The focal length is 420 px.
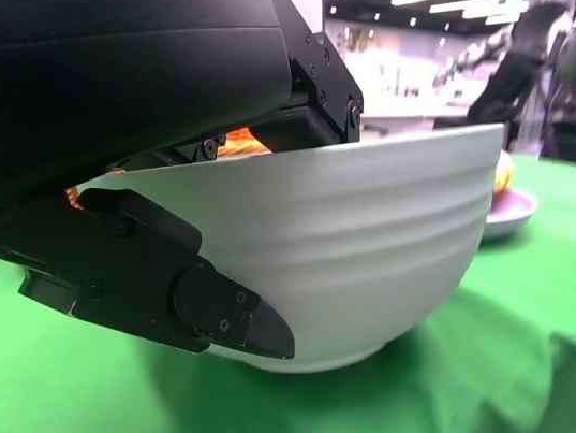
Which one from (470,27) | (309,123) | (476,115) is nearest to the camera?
(309,123)

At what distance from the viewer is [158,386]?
19.6cm

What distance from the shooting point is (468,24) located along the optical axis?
4.65 metres

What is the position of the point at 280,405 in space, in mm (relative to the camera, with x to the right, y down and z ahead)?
(-3, 83, 184)

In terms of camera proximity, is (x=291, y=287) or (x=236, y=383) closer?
(x=291, y=287)

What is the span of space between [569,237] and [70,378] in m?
0.41

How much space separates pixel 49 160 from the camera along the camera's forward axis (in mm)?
67

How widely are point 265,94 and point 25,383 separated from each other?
189 millimetres

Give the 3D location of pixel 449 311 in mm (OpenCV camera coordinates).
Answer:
(102, 60, 260)

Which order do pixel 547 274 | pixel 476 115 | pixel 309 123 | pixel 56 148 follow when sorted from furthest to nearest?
1. pixel 476 115
2. pixel 547 274
3. pixel 309 123
4. pixel 56 148

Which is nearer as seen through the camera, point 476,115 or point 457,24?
point 476,115

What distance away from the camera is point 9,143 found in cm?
6.2

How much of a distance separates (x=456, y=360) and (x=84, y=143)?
0.21m

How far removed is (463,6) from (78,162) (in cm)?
548.9

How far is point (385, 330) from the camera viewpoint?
166 mm

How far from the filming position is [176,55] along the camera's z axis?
7.7cm

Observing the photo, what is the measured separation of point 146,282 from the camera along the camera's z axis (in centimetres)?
10.1

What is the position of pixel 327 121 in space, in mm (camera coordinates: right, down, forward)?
(13, -31, 138)

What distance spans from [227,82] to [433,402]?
0.17m

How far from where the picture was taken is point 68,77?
65 millimetres

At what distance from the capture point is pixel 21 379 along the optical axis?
7.89 inches

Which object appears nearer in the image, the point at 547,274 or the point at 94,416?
the point at 94,416

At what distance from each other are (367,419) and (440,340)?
78 millimetres
